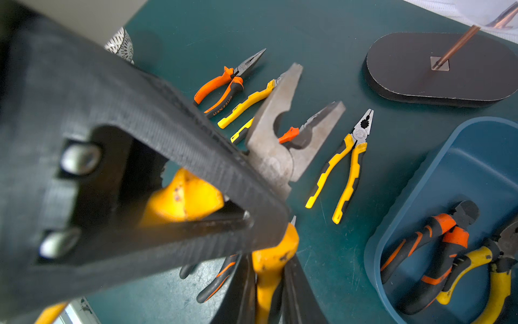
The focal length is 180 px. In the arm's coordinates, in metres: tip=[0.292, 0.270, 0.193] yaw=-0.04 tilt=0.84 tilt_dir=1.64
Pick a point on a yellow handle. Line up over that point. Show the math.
Yellow handle: pixel (269, 263)
Where the gripper would land: (273, 263)
Offset right in the picture ≈ 0.000 m
Offset up in the picture ≈ 0.002 m
Picture right, in the arm's axes = (cos(yaw), sin(yaw)) = (cos(-0.04), sin(-0.04)) = (0.999, -0.040)
Picture up, in the arm's axes = (-sin(yaw), cos(yaw)) = (0.040, 0.999)
Move = offset right × picture right + offset up × picture up = 0.000 × (0.999, -0.040) + 0.002 × (0.040, 0.999) = (0.000, 0.002) m
Target = tip + move = (0.292, 0.270) + (0.000, 0.002) = (0.292, 0.272) m
Distance to move = √(0.000² + 0.002²) = 0.002 m
Lined up before moving (within 0.02 m)? 0.002 < 0.02, so yes
